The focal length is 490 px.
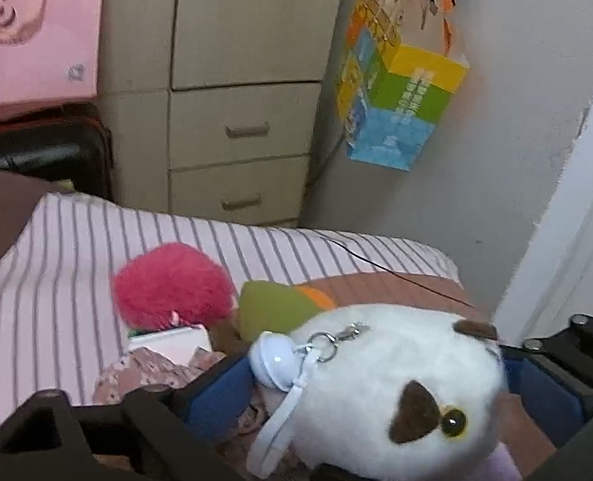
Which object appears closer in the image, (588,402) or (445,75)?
(588,402)

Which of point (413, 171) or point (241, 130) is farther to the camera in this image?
point (241, 130)

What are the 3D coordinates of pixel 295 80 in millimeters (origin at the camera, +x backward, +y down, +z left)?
(-1032, -348, 10)

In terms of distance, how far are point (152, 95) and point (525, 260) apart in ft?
2.418

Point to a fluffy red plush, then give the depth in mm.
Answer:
(173, 286), 245 mm

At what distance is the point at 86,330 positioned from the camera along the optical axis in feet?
0.837

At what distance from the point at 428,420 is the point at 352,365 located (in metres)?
0.027

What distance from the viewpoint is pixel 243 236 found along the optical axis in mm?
339

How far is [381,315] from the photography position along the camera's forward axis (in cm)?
15.0

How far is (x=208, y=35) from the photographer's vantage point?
0.884 metres

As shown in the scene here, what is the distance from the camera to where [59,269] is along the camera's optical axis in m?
0.297

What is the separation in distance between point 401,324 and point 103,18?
2.782ft

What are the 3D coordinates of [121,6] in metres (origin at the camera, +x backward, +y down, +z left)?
(-0.771, -0.415, 0.330)

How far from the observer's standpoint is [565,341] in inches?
6.68

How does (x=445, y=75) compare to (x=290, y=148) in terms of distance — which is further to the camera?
(x=290, y=148)

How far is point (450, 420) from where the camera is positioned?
0.129m

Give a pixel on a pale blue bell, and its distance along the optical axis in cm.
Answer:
[275,361], 14.1 cm

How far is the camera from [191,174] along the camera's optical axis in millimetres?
1066

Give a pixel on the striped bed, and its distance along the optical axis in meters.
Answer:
(16,302), 0.259 meters

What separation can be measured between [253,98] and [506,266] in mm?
648
